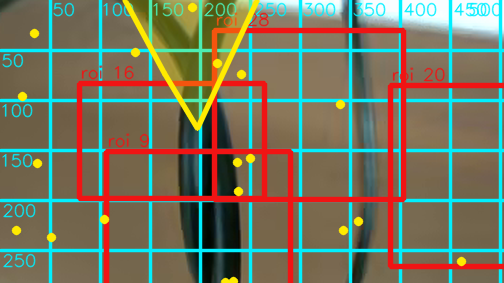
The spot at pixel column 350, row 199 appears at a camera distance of 41.6 cm.
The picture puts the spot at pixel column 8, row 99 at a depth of 45.2 cm.
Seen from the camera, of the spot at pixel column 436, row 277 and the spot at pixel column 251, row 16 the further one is the spot at pixel column 251, row 16.
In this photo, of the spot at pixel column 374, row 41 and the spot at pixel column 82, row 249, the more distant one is the spot at pixel column 374, row 41.
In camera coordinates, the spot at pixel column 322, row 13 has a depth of 48.3 cm.
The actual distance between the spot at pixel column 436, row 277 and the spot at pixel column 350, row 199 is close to 10.0 cm.
